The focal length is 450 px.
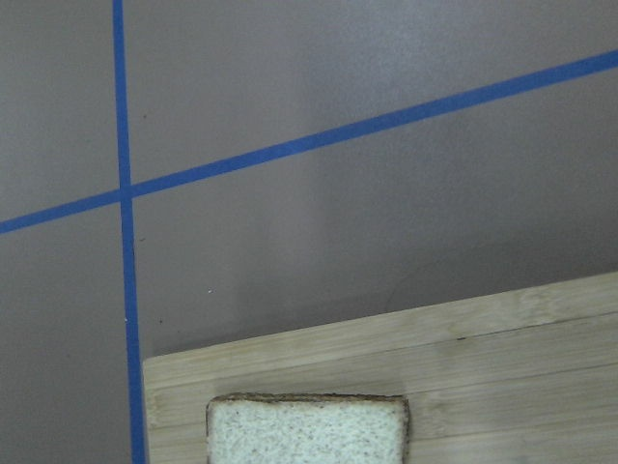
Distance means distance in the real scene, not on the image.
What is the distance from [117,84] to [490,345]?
0.328 metres

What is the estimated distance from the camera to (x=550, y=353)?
218mm

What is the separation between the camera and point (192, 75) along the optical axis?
0.336 meters

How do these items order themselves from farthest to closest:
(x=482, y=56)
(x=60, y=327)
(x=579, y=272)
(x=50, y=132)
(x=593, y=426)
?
(x=50, y=132), (x=60, y=327), (x=482, y=56), (x=579, y=272), (x=593, y=426)

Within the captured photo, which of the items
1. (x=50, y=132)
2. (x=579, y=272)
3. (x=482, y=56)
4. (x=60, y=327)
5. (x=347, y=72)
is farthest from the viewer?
(x=50, y=132)

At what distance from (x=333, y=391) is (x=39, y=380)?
0.225 meters

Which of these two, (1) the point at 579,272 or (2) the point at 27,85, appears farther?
(2) the point at 27,85

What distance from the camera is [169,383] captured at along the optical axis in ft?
0.894

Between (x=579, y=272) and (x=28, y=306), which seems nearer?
(x=579, y=272)

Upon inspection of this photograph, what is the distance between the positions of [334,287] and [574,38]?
7.97 inches

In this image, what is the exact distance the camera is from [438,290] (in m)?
0.254

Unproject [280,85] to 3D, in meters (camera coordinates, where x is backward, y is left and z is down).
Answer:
(-0.312, 0.021, -0.101)

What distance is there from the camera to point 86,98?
364 millimetres

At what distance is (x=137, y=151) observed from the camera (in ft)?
1.107

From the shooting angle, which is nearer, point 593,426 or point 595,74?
point 593,426

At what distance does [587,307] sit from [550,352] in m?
0.028

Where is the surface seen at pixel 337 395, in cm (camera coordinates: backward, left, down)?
(-24.0, -1.5, 8.9)

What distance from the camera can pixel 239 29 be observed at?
0.332 m

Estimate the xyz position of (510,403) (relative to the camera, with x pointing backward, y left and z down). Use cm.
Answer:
(-22.0, -9.9, 8.5)

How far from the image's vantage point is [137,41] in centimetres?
35.9

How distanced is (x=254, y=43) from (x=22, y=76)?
224 mm

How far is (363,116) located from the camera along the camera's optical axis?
28.8 centimetres

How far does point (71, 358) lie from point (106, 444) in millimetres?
66
